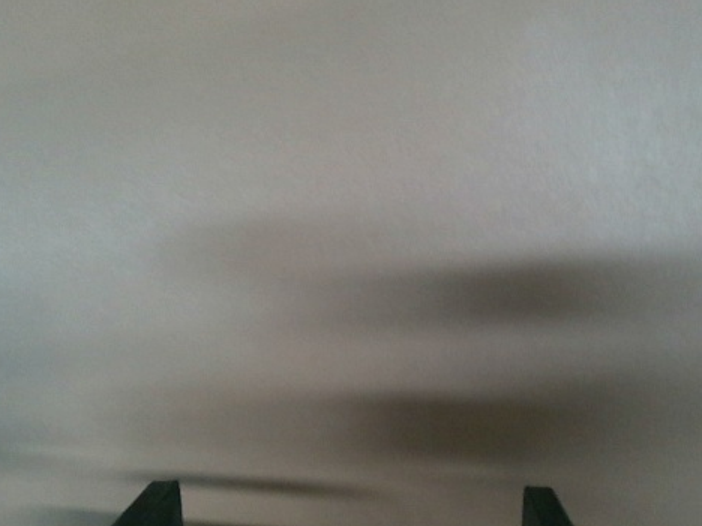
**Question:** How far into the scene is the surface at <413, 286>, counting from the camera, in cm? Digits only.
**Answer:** 29.4

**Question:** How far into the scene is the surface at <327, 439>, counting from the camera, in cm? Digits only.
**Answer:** 32.1

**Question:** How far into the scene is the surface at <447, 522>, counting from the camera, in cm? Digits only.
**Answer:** 29.6

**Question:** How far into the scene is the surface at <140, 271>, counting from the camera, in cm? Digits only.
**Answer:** 36.4

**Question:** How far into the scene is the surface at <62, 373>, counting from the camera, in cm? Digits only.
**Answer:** 39.7

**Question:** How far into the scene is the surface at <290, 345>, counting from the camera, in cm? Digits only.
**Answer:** 32.6

